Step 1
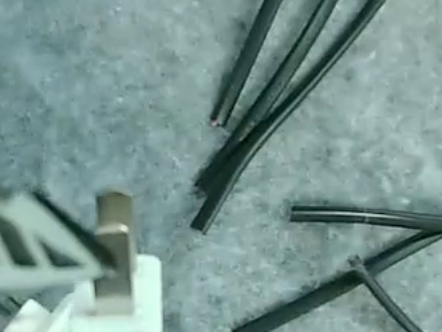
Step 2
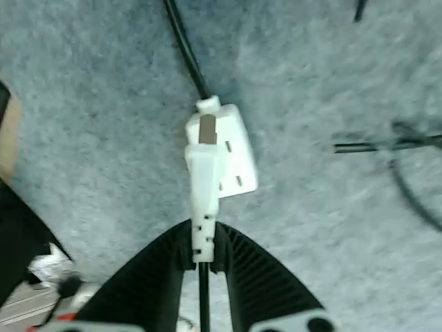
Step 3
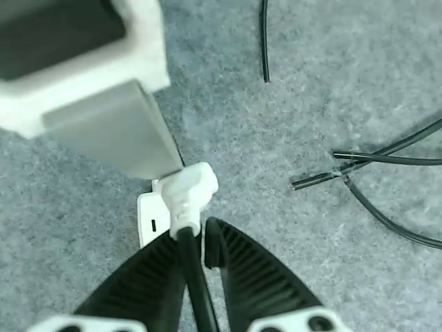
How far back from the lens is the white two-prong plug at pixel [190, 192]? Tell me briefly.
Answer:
About 4.7 inches.
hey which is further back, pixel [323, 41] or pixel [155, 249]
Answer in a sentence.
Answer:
Pixel [323, 41] is deeper.
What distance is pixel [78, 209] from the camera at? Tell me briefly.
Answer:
7.1 inches or so.
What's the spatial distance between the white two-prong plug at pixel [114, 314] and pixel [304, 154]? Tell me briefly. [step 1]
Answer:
Estimated: 4.0 inches.
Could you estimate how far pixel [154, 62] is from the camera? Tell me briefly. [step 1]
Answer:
7.2 inches from the camera.
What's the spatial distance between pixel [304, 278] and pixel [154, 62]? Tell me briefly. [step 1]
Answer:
Estimated: 3.1 inches.
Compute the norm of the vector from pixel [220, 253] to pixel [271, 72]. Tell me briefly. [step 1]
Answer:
Roughly 2.3 inches.
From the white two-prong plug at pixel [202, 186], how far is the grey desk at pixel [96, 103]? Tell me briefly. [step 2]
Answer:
Approximately 3.7 inches.
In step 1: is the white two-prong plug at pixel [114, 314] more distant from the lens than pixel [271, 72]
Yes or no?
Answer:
no
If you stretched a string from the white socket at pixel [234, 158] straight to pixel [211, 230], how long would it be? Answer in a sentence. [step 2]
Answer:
I'd say 2.3 inches.
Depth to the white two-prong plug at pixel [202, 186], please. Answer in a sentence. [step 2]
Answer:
That's 4.7 inches.
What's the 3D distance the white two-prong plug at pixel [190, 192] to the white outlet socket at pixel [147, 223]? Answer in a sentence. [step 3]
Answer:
It's about 2.4 inches.
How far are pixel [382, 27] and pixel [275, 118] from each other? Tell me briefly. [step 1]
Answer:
approx 2.0 inches
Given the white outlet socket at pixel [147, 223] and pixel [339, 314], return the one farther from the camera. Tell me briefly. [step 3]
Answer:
pixel [339, 314]
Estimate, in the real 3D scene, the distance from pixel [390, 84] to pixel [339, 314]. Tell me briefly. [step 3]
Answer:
About 6.0 inches, straight-line.
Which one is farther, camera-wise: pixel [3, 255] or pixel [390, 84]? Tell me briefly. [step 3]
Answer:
Looks like pixel [390, 84].
